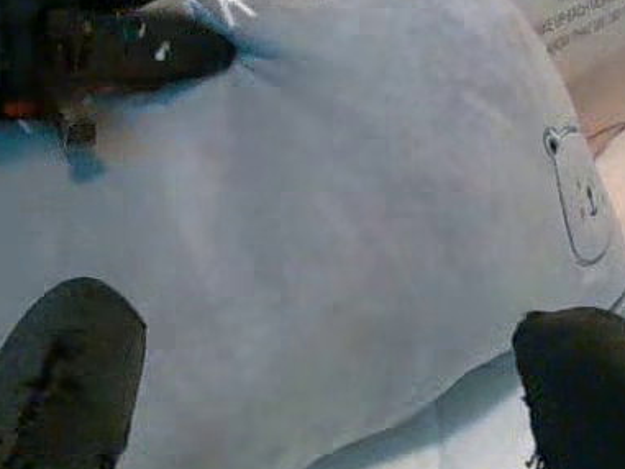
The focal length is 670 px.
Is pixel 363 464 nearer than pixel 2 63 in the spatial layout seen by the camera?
No

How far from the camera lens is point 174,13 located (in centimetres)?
28.5

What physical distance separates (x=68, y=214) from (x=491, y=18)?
244 millimetres

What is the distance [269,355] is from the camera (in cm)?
27.8

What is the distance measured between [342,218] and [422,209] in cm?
4.2

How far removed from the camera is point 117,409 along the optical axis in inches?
3.17

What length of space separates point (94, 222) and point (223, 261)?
0.178ft

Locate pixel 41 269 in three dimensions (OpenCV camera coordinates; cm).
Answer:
(-10.5, 1.4, 25.2)

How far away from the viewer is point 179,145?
281 mm

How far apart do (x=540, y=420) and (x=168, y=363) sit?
0.630ft

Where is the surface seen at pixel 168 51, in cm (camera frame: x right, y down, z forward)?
(-6.1, -7.7, 28.2)

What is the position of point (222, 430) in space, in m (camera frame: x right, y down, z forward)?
(-0.037, 0.081, 0.269)

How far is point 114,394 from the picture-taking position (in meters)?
0.081

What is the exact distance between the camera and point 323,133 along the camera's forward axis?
0.304 m

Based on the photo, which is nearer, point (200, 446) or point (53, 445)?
point (53, 445)

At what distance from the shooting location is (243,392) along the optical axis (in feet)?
0.893

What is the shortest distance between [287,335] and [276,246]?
3.8cm

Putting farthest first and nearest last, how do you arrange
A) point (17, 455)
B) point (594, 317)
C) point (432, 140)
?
point (432, 140) > point (594, 317) > point (17, 455)

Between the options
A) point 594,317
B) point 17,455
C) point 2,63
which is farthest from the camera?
point 2,63

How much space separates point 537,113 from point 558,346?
0.299 meters

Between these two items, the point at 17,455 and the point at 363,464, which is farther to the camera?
the point at 363,464

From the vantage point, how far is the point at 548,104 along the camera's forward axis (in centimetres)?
37.3

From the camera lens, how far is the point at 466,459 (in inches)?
13.53
